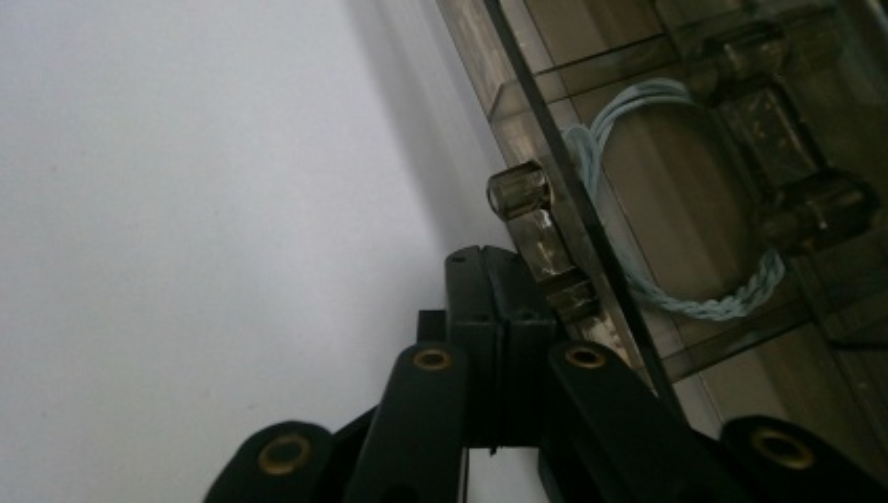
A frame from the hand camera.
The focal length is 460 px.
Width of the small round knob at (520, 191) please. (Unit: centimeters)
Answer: Roughly 1 cm.
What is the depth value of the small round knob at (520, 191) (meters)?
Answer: Roughly 0.09 m.
